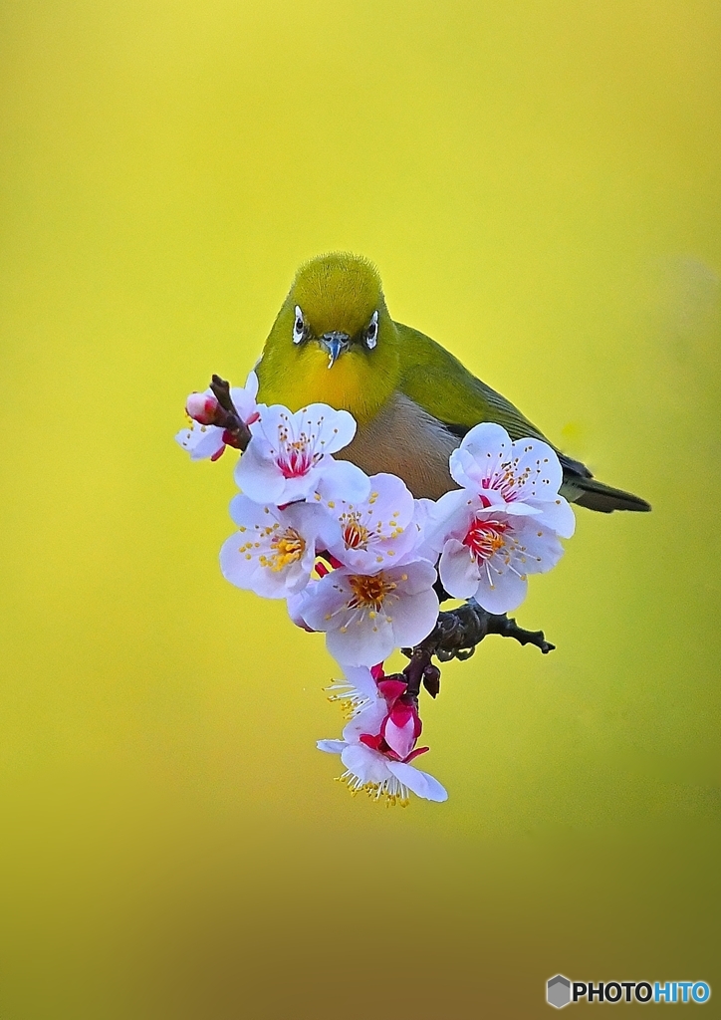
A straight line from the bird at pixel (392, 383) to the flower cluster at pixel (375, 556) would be 82 mm long.
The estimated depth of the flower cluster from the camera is 206 mm.
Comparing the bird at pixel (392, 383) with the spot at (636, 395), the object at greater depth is the spot at (636, 395).
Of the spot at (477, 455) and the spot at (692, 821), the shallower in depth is the spot at (477, 455).
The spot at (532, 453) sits 215 mm from the camera.
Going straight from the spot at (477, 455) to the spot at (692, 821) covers 172 mm.
